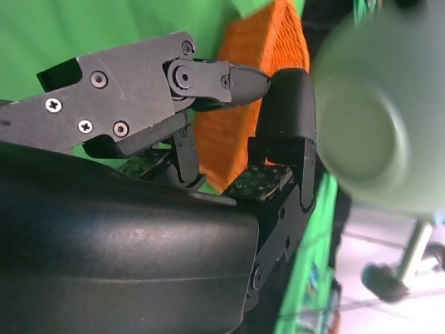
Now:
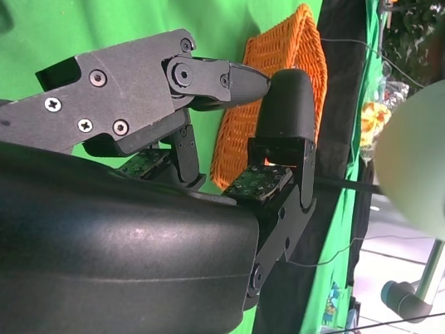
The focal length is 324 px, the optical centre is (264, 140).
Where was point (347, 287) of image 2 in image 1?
[328, 269]
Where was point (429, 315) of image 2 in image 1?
[408, 297]
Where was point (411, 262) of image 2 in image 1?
[391, 246]
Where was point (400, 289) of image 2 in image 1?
[381, 273]
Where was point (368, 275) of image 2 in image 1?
[350, 258]
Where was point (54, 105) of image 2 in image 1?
on the gripper
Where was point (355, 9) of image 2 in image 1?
out of view
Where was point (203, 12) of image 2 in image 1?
out of view
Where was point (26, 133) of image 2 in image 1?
on the gripper
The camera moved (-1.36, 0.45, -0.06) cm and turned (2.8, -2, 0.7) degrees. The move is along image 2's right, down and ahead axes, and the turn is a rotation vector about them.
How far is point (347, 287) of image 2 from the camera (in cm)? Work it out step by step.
Same point in image 1: (328, 269)
Lens distortion: small
With the camera's turn undone = (328, 269) rotated by (-2.8, 2, -0.7) degrees = (343, 288)
Parallax in x = 343 − 347 = -4 px, too small to triangulate
Depth ≈ 114.1 cm
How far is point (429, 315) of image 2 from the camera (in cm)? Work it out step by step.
Same point in image 1: (408, 297)
Lens distortion: small
With the camera's turn undone = (408, 297) rotated by (-2.8, 2, -0.7) degrees = (428, 318)
Parallax in y = 318 − 315 = 3 px, too small to triangulate
Depth ≈ 114.2 cm
